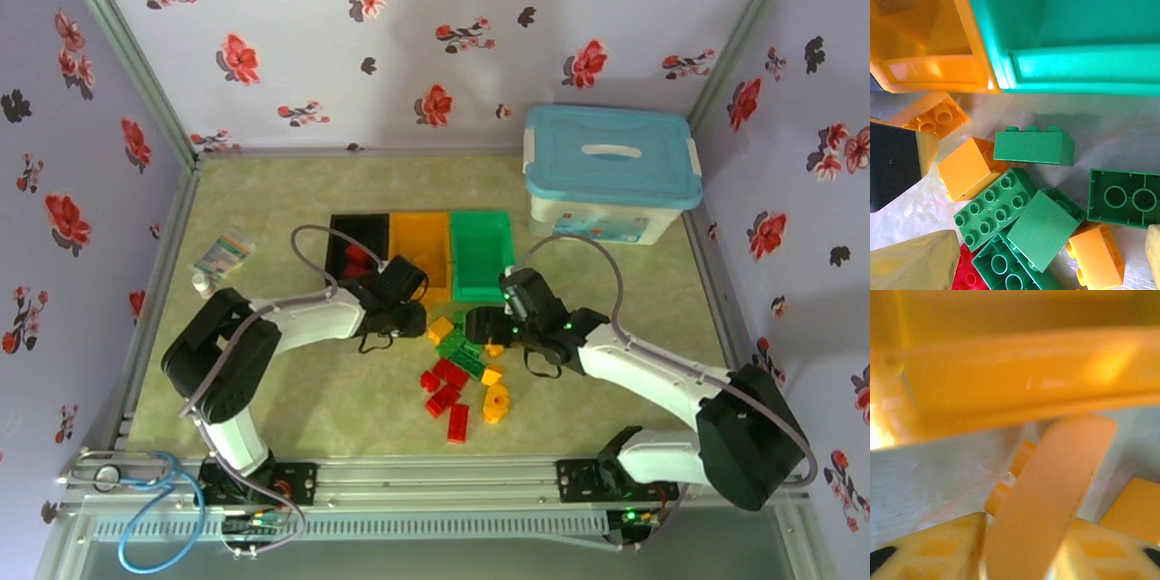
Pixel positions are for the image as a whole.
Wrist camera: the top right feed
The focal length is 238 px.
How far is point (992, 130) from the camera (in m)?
0.202
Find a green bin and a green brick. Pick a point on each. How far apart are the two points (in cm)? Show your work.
Green bin: pixel (1094, 67), depth: about 13.7 cm
Green brick: pixel (1033, 147), depth: about 15.1 cm
Offset across the image: about 5.9 cm
Depth offset = 15.1 - 13.7 = 1.4 cm
Distance = sqrt(offset across the image^2 + depth offset^2) = sqrt(5.9^2 + 1.4^2) = 6.1 cm
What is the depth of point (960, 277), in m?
0.170
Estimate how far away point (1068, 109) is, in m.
0.179
